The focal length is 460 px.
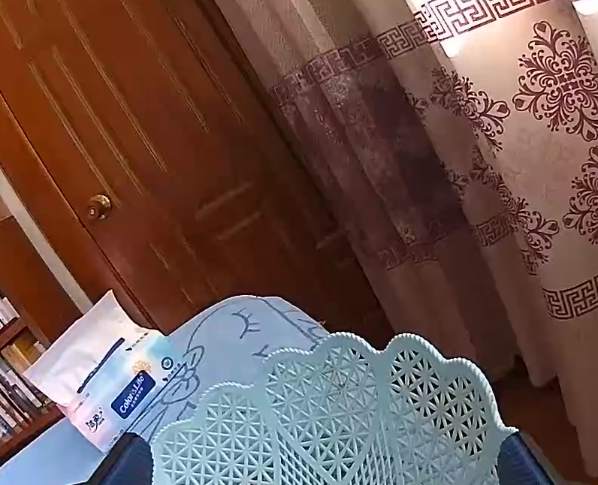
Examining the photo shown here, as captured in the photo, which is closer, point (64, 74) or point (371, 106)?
point (371, 106)

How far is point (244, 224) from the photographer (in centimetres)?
132.6

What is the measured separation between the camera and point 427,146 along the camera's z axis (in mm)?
851

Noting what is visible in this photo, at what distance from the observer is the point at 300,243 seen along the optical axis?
1.347 meters

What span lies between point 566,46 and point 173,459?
54.1 centimetres

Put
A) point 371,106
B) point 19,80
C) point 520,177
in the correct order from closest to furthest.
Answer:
point 520,177
point 371,106
point 19,80

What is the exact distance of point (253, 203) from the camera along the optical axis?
131.5 centimetres

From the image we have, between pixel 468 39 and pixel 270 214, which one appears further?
pixel 270 214

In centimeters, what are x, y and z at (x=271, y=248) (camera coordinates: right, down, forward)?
(-8.0, 1.8, 134.6)

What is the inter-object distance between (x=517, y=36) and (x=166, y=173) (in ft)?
3.398

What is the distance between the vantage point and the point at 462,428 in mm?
164

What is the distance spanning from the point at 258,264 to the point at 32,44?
98.1 cm

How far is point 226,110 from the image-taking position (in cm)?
124.8

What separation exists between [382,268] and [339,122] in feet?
1.105

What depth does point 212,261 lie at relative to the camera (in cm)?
134.1

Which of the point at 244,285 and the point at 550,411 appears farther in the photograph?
the point at 244,285

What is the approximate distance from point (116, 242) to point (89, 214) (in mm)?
119

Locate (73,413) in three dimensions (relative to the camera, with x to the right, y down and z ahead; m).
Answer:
(-0.212, 0.151, 0.371)

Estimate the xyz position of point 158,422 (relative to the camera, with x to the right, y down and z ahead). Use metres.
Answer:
(-0.124, 0.153, 0.368)

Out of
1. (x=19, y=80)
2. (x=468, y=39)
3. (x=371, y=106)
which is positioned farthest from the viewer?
(x=19, y=80)

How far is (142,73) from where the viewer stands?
1.194 meters

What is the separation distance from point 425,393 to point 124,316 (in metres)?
0.358

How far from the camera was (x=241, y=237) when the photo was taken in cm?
133.3
